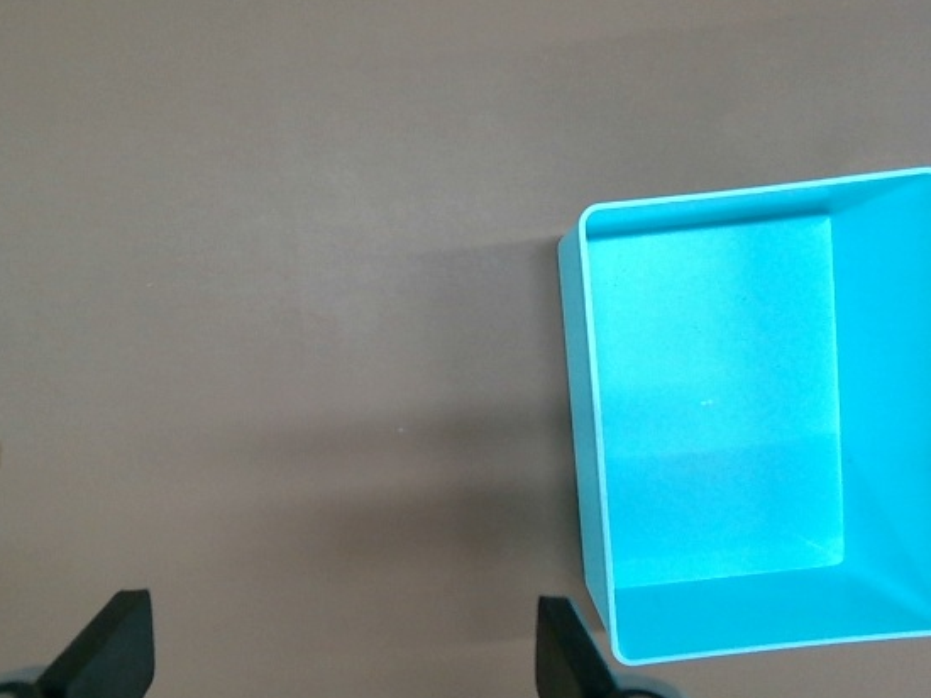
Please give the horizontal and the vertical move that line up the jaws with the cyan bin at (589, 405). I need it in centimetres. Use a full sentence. For the TCP to aim directly at the cyan bin at (589, 405), the required in-plane correction is 15.1 cm to the right and 0.3 cm up.
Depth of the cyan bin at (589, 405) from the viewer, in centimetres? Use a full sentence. The scene depth at the cyan bin at (589, 405) is 45.9 cm.
